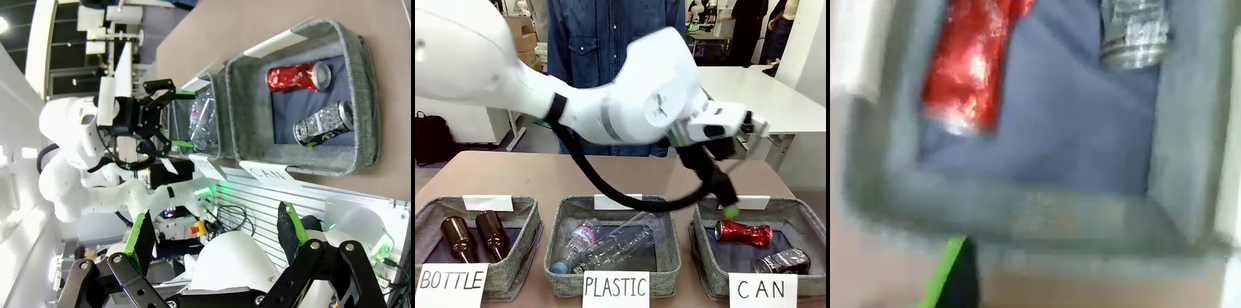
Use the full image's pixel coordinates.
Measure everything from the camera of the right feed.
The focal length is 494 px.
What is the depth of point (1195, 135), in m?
0.340
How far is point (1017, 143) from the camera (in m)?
0.333
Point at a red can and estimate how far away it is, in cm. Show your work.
Location: (978, 36)
Edge pixels: (943, 26), (1007, 47)
Size in the image = √((1007 − 943)² + (47 − 26)²) = 67 px
Actual size ≈ 4.2 cm
Distance = focal length × actual size ÷ size in the image = 494 × 4.2 ÷ 67 = 31.0 cm
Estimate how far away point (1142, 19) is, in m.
0.330
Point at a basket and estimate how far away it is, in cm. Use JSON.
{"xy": [1052, 216], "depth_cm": 31.6}
